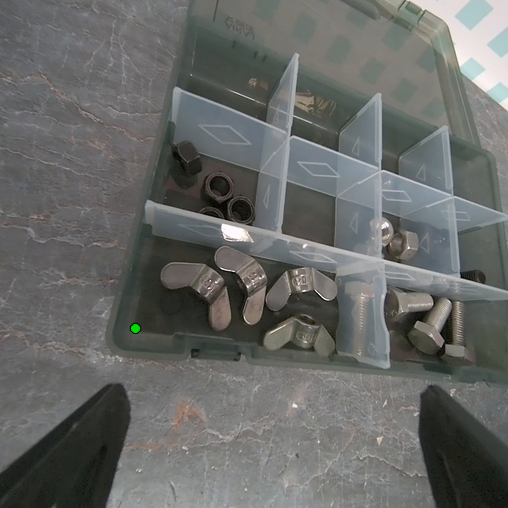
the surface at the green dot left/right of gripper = left
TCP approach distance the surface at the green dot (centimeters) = 7.6
